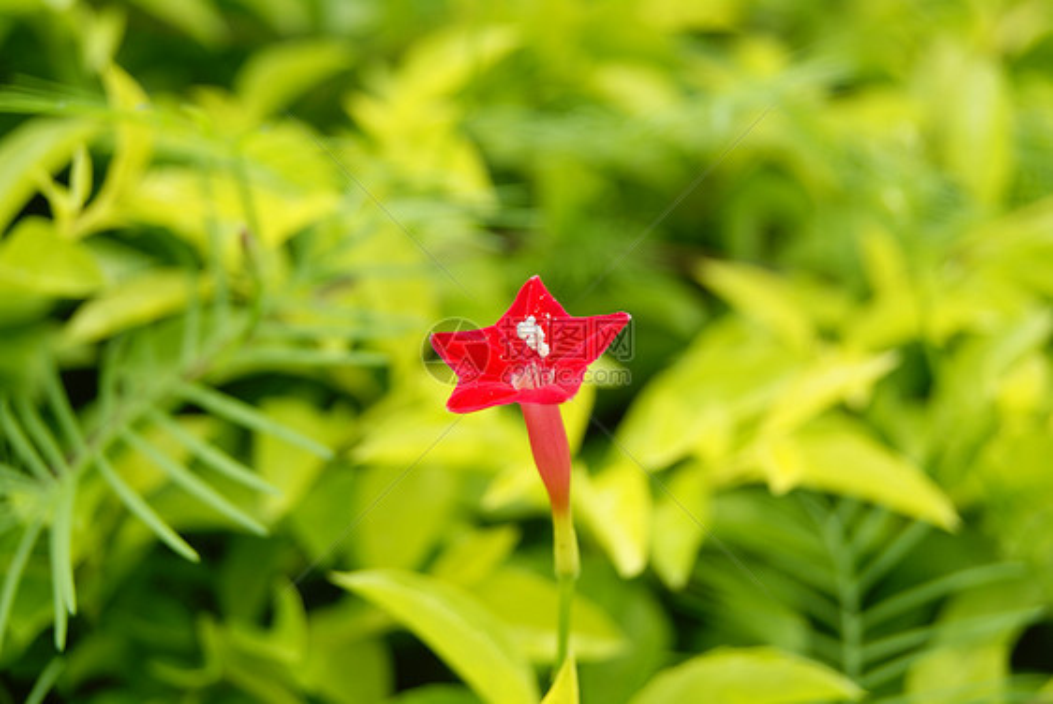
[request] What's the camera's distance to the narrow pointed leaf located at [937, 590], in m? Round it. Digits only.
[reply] 0.17
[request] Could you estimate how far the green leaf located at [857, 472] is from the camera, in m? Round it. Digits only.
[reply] 0.17
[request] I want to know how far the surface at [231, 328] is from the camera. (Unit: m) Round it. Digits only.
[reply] 0.17
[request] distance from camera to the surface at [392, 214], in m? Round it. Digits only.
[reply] 0.18
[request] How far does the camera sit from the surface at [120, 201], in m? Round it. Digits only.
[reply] 0.17
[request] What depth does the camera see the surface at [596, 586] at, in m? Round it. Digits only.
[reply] 0.17
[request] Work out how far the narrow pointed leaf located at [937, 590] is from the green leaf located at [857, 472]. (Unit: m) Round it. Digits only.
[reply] 0.02
